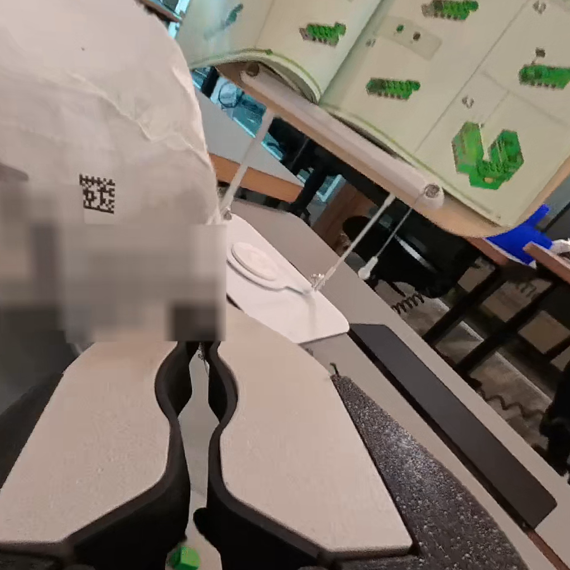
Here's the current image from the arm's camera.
Check which of the bag at <69, 77> and the surface at <379, 360> is farther from the camera. Reply in plain English. Answer: The surface at <379, 360> is more distant.
What distance is there between the bag at <69, 77> and the open instruction book at <417, 31>? Reply in plain English. Answer: Close to 38.2 cm.
What depth would a depth sensor at the camera report for the open instruction book at <417, 31>? Reply in plain English. Answer: Approximately 41.8 cm.
What is the Euclidean distance between the surface at <532, 329> and the surface at <340, 431>? Reply in plain English. Answer: Roughly 415.6 cm.
